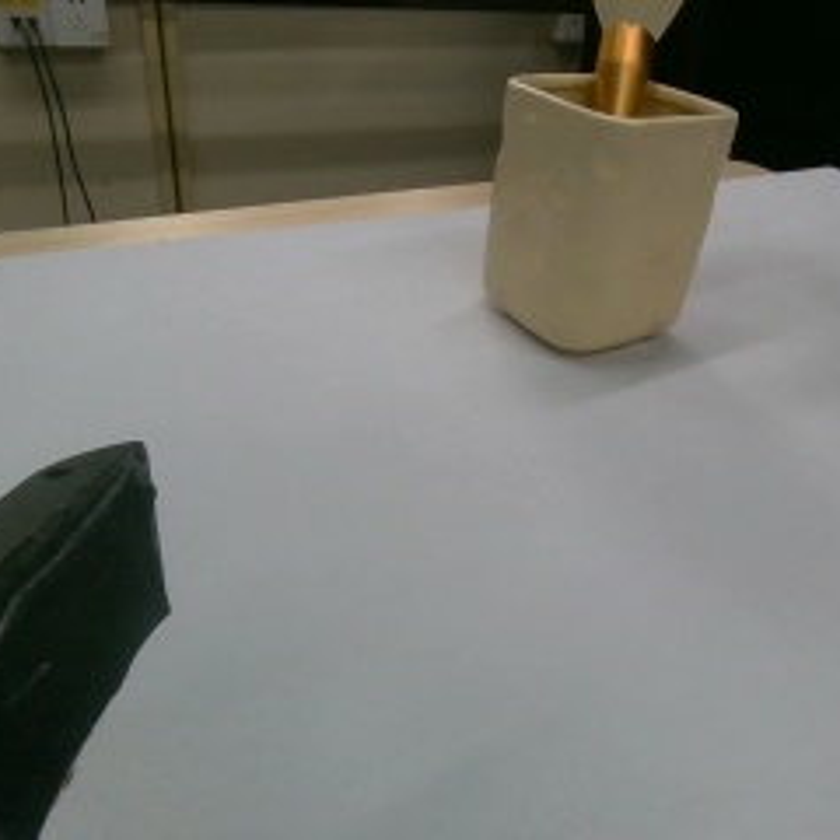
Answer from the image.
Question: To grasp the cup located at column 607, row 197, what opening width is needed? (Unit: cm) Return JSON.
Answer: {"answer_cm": 9.6}

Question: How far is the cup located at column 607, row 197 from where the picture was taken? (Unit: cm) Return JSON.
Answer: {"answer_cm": 30.6}

